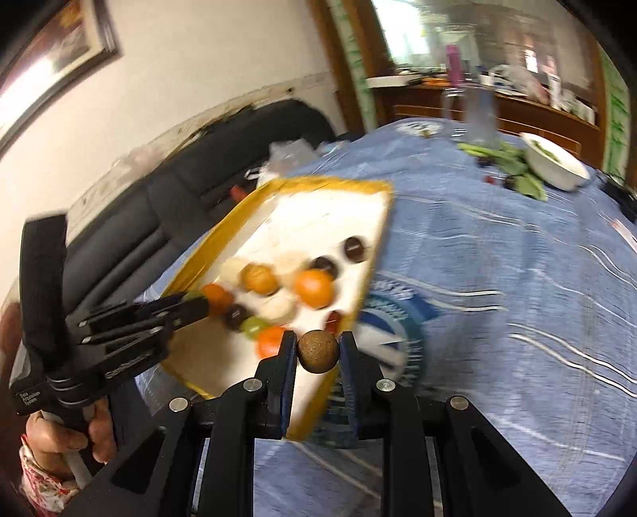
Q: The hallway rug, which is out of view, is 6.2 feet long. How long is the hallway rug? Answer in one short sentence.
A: The hallway rug is 6.2 feet long.
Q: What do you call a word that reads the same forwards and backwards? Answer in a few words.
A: It's called a palindrome.
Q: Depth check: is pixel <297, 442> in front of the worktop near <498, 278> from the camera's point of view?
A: Yes.
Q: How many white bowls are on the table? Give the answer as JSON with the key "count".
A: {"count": 1}
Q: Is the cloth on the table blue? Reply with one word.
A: Yes
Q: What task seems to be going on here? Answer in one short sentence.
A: A gripper is picking up a small round brown item at a tray of fruit.
